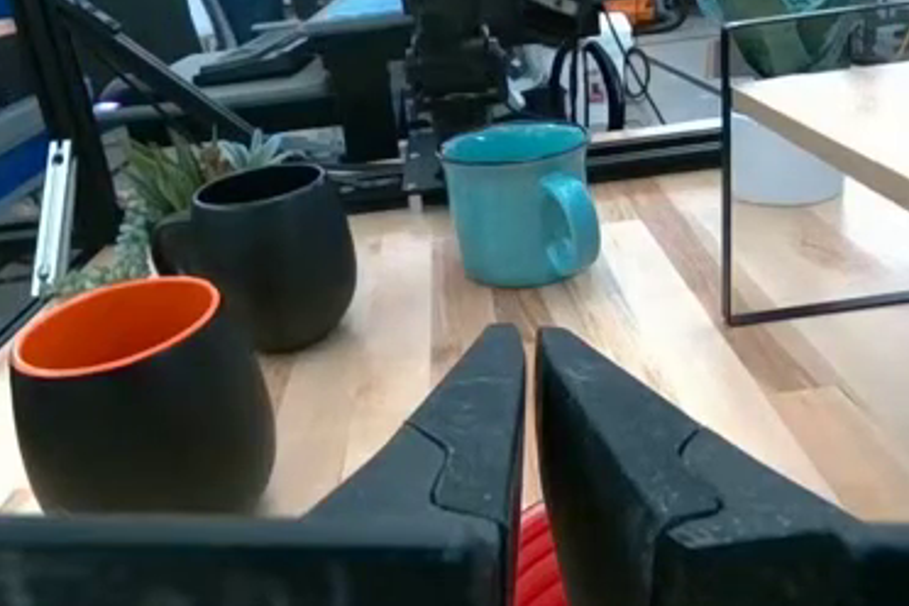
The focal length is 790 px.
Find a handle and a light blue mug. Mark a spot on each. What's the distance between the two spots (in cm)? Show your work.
Handle: at (577, 245), depth ~ 54.2 cm
Light blue mug: at (524, 211), depth ~ 53.8 cm
Gap across the image ~ 4.4 cm
Depth gap = 54.2 - 53.8 = 0.4 cm
Straight-line distance = sqrt(gap across the image**2 + depth gap**2) = sqrt(4.4**2 + 0.4**2) = 4.4 cm
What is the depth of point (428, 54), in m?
0.705
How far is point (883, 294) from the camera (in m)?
0.487
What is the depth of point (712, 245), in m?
0.592
